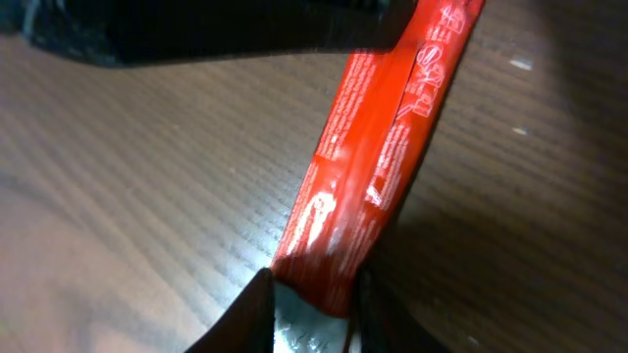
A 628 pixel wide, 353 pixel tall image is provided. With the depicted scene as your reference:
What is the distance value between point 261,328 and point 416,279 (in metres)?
0.047

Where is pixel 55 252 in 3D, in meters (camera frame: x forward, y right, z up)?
(0.147, -0.119, -0.036)

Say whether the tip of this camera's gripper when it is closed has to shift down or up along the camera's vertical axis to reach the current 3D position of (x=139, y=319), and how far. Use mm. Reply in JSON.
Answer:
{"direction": "down", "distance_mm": 24}

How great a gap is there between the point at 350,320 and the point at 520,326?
4.5 cm

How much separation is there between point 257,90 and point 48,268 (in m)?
0.133

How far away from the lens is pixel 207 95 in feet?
0.389

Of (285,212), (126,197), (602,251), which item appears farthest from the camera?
(126,197)

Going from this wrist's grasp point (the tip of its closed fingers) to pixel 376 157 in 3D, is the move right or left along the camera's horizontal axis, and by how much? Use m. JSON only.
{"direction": "right", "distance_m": 0.018}

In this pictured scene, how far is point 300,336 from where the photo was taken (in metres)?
0.093

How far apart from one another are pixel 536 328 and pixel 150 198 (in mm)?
135

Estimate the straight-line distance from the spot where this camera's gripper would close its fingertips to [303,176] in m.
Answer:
0.036

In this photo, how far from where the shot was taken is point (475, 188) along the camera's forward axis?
3.44 inches

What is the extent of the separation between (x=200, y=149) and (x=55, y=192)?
0.085 m

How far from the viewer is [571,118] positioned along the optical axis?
0.080 metres

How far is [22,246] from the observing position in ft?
0.509

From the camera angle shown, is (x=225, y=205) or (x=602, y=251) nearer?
(x=602, y=251)

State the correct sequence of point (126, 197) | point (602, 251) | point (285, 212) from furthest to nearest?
1. point (126, 197)
2. point (285, 212)
3. point (602, 251)

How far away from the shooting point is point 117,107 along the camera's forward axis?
134 millimetres

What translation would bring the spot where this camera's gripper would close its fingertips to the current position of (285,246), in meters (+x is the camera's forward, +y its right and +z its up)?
(0.002, -0.008, 0.013)

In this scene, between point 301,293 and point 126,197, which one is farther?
point 126,197

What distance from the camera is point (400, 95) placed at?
8.6cm

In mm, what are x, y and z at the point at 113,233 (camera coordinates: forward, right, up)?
(134, -84, -25)

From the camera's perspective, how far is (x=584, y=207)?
0.259 ft

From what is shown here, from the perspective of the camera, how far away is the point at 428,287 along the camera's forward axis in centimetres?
9.2

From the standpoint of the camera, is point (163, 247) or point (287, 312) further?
point (163, 247)

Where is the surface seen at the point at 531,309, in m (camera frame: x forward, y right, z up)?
(0.083, 0.058, -0.035)

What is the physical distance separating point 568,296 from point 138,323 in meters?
0.147
